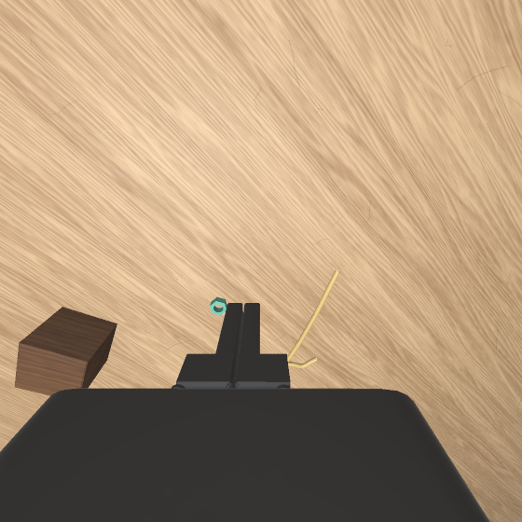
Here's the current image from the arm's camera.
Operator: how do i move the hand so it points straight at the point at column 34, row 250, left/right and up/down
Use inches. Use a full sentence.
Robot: Relative to where the gripper currently aims, the point at column 34, row 250 lies 6.5 inches left and 0.8 inches up.
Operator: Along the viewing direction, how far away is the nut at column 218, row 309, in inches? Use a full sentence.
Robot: Measured from the camera, the nut at column 218, row 309 is 8.7 inches away.
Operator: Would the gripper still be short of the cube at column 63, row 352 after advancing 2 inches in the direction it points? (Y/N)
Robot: N.
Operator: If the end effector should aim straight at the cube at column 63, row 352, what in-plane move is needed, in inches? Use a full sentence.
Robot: Before approaching the cube at column 63, row 352, the arm must first move 5.2 inches left and 1.8 inches down.
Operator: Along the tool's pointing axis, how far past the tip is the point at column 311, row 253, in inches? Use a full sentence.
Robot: Only counting the approach direction, the point at column 311, row 253 is forward of the fingertip plane by 2.8 inches.
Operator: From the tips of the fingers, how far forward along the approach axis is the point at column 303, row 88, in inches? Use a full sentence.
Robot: To be level with the point at column 303, row 88, the gripper must still advance 2.6 inches.
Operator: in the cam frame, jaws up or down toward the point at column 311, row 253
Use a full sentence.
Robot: For the jaws to point directly at the point at column 311, row 253, the camera frame direction is up.
